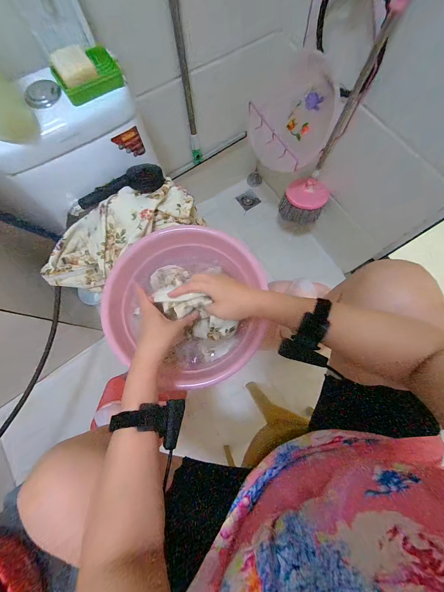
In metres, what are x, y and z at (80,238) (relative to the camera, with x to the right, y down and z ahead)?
(-0.375, -0.152, 0.599)

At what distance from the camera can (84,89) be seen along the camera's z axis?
0.430m

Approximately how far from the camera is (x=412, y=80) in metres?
0.529

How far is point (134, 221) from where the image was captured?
544 millimetres

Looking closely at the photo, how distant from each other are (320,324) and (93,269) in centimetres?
55.9

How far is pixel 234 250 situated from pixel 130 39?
0.568 metres

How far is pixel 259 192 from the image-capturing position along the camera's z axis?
122.9 cm

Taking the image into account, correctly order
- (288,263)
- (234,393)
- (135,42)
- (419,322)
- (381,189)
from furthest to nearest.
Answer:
(288,263) > (234,393) > (381,189) > (135,42) > (419,322)

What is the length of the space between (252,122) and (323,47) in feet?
1.094

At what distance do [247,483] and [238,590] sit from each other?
0.457ft

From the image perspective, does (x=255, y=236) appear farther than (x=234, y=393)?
Yes

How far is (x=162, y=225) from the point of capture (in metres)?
0.583

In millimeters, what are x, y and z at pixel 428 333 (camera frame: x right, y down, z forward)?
(245, 45, 267)

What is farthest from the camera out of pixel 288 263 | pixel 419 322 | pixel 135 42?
pixel 288 263

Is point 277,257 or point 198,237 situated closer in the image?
point 198,237

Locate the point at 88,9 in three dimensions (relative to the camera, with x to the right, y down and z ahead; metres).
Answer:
(-0.276, -0.589, 0.464)

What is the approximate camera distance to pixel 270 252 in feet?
4.295

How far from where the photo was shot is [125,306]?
55.4cm

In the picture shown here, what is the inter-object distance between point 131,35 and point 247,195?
2.669ft

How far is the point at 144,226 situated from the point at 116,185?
0.137 metres

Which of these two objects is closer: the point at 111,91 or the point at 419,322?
the point at 419,322

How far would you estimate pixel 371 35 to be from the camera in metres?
0.510

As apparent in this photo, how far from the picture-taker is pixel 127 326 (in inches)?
21.49
